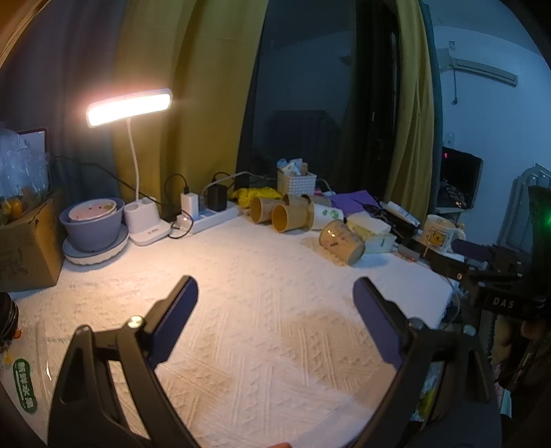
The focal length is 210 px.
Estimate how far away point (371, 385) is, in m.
0.174
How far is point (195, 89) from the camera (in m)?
0.406
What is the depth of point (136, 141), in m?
0.365
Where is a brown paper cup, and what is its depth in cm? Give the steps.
Location: (286, 218)
Edges: (271, 217), (306, 220)
Size in the image = sqrt((306 - 271)^2 + (220 - 217)^2) = 35 px
Actual size: about 8.9 cm
Distance from the camera = focal length * actual size / size in the image = 210 * 8.9 / 35 = 53.4 cm
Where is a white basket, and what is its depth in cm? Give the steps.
Location: (295, 185)
Edges: (277, 183), (315, 185)
Size in the image = sqrt((315 - 277)^2 + (185 - 183)^2) = 38 px
Actual size: about 12.0 cm
Distance from the camera = focal length * actual size / size in the image = 210 * 12.0 / 38 = 66.3 cm
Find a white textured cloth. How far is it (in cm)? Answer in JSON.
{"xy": [274, 358], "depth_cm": 21.5}
